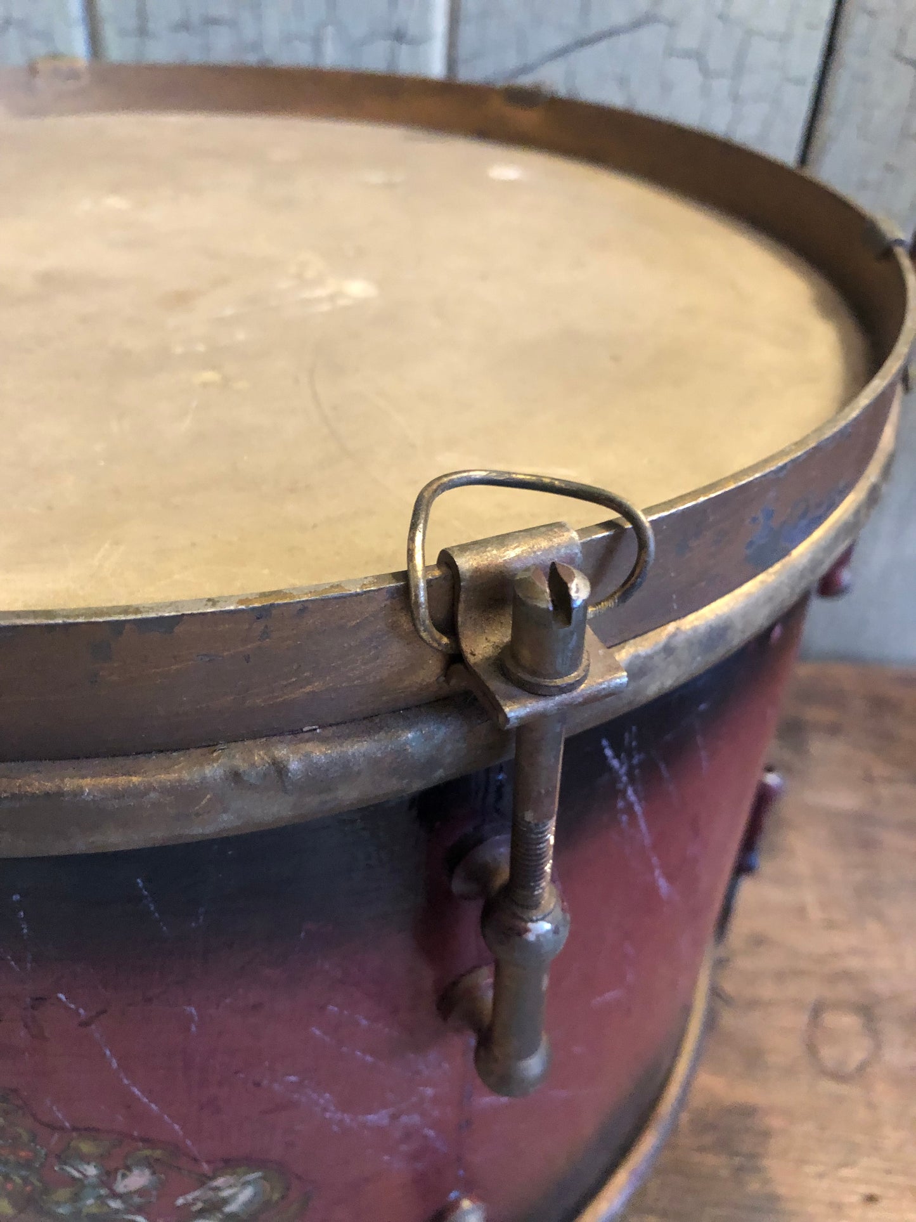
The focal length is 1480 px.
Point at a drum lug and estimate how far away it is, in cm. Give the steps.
Location: (530, 702)
Endpoints: (511, 1092), (530, 477)
Apparent span = sqrt((530 - 511)**2 + (1092 - 477)**2) = 615 px
Actual span ~ 9.0 cm
Distance = focal length * actual span / apparent span = 1480 * 9.0 / 615 = 21.7 cm
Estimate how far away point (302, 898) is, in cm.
24.5
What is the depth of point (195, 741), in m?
0.22
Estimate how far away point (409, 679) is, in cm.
22.2
